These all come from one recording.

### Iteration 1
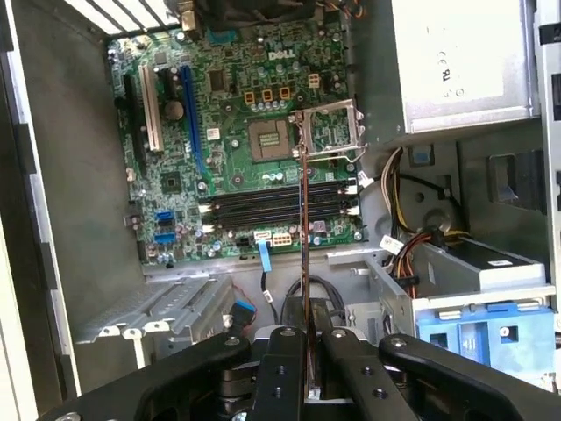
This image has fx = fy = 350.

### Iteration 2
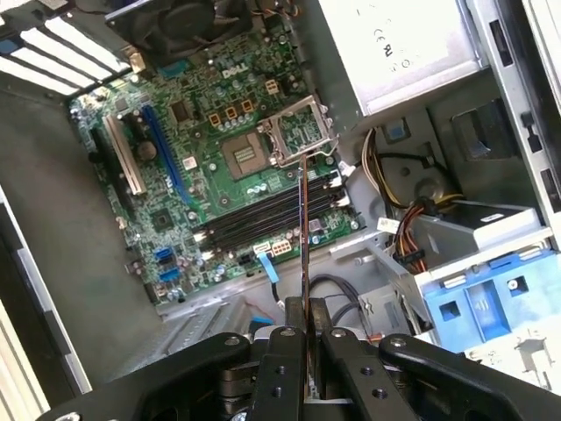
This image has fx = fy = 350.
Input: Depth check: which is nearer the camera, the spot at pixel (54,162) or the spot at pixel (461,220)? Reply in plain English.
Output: Of the spot at pixel (54,162) and the spot at pixel (461,220), the camera is closer to the spot at pixel (461,220).
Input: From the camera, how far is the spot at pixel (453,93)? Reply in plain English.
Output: The estimated depth of the spot at pixel (453,93) from the camera is 271mm.
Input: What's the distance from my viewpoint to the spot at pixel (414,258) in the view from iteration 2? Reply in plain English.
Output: From where the picture was taken, the spot at pixel (414,258) in the view from iteration 2 is about 340mm away.
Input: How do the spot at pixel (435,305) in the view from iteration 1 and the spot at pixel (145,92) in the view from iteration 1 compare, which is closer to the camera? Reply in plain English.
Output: Of the spot at pixel (435,305) in the view from iteration 1 and the spot at pixel (145,92) in the view from iteration 1, the camera is closer to the spot at pixel (435,305) in the view from iteration 1.
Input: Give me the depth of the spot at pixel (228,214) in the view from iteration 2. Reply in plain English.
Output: The distance between the camera and the spot at pixel (228,214) in the view from iteration 2 comes out to 365mm.
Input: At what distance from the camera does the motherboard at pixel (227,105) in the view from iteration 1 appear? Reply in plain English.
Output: The motherboard at pixel (227,105) in the view from iteration 1 sits 361mm from the camera.
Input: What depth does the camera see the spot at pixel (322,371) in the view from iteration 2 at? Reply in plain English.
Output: The spot at pixel (322,371) in the view from iteration 2 appears at a camera distance of 113mm.
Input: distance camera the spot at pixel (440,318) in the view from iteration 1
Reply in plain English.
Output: From the lens, the spot at pixel (440,318) in the view from iteration 1 is about 218mm away.
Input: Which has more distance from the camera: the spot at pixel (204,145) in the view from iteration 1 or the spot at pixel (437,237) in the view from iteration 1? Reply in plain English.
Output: Of the spot at pixel (437,237) in the view from iteration 1 and the spot at pixel (204,145) in the view from iteration 1, the one farther from the camera is the spot at pixel (204,145) in the view from iteration 1.
